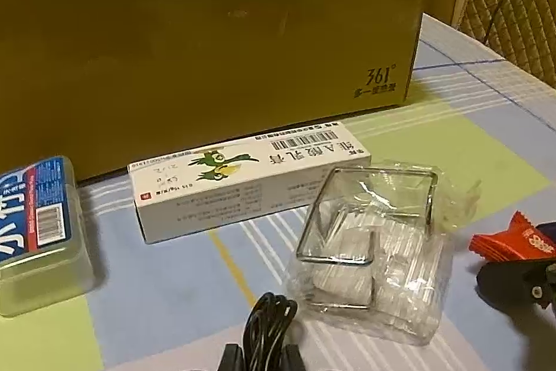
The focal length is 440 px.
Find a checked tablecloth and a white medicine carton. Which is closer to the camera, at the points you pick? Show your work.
Checked tablecloth: pixel (162, 321), depth ≈ 18.7 cm
White medicine carton: pixel (245, 185), depth ≈ 21.5 cm
Depths: 18.7 < 21.5
Closer: checked tablecloth
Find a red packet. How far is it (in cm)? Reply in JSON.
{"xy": [510, 241], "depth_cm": 17.6}
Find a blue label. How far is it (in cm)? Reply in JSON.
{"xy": [32, 238], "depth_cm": 17.9}
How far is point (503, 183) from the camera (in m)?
0.255
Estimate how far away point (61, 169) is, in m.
0.217
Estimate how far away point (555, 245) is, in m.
0.178
